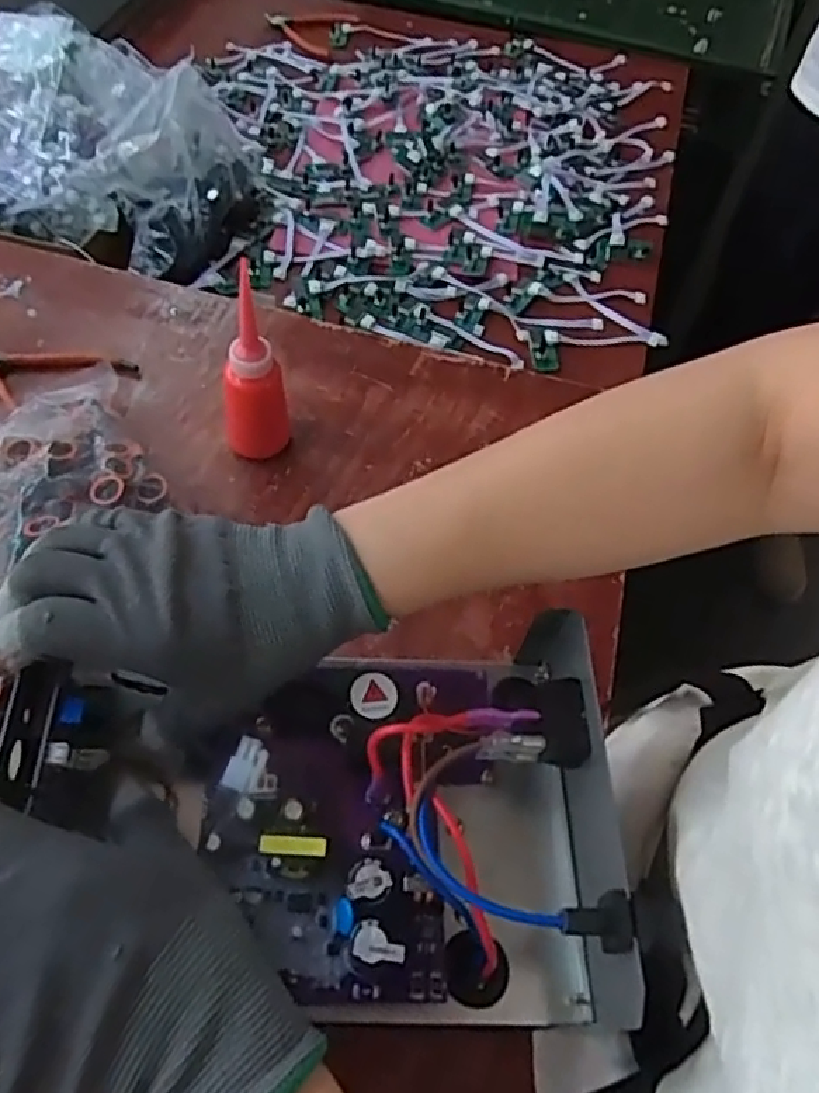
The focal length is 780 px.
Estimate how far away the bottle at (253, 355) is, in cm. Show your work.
Edge pixels: (241, 258), (265, 461)
Real size ≈ 14.8 cm
Size in the image = √((265 − 241)² + (461 − 258)²) = 204 px
Depth = focal length × real size / size in the image = 780 × 14.8 / 204 = 56.6 cm
